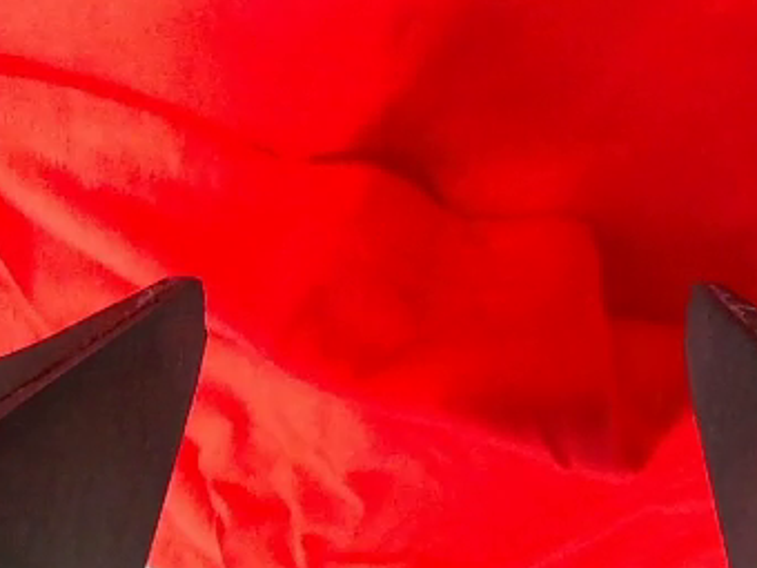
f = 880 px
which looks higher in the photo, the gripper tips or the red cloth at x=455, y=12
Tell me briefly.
In the photo, the red cloth at x=455, y=12 appears higher than the gripper tips.
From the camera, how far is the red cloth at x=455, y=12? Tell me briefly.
Estimated at 17 cm.
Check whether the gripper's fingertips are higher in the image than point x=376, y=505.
Yes.
